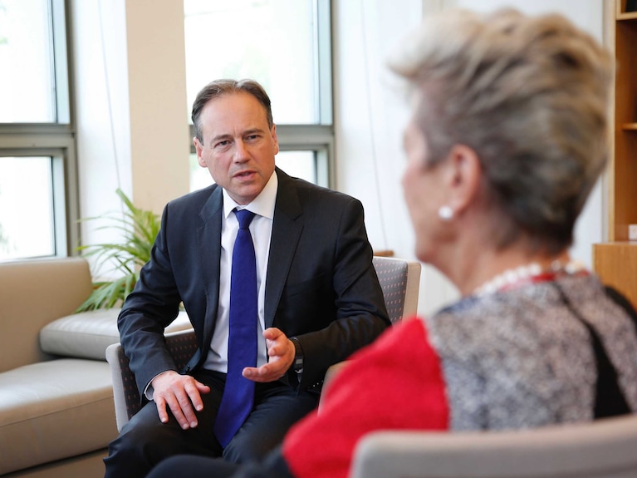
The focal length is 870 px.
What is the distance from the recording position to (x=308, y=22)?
17.5ft

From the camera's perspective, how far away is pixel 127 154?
406cm

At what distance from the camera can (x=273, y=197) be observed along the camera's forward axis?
7.67 ft

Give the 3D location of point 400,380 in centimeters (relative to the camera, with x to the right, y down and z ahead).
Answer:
(9, 15, 93)

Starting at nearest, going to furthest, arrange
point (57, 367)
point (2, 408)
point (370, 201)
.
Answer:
point (2, 408)
point (57, 367)
point (370, 201)

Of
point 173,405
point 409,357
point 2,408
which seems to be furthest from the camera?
point 2,408

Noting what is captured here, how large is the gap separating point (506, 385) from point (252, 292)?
4.58 ft

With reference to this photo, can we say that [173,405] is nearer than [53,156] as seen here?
Yes

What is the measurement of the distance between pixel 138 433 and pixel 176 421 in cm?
10

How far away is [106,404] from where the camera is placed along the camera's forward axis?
3.09 metres

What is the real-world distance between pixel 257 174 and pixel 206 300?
0.36 meters

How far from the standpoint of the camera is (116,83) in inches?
161

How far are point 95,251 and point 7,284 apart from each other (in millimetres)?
528

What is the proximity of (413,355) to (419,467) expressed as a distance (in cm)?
14

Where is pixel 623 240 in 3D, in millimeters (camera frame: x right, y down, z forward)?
(1264, 7, 3631)

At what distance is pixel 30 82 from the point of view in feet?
13.8

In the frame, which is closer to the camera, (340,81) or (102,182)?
(102,182)

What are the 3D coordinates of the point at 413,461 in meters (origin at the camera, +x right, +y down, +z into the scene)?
(0.09, 0.21, 0.81)

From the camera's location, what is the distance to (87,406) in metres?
3.03

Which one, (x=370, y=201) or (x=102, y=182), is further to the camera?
(x=370, y=201)

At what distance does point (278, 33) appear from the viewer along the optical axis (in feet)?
17.0

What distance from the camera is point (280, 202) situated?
2321mm

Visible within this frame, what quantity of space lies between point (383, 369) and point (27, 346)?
2952 millimetres
